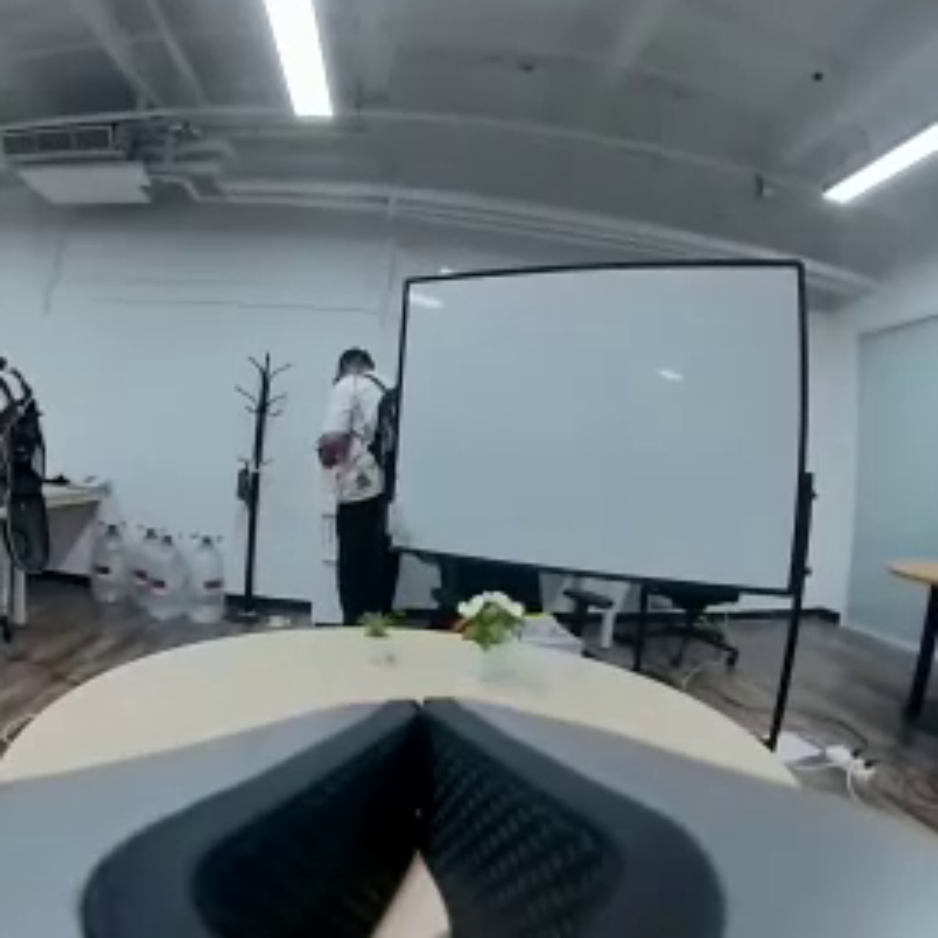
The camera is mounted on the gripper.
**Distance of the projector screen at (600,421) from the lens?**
141.9 cm from the camera.

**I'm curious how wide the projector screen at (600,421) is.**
roughly 116.7 cm

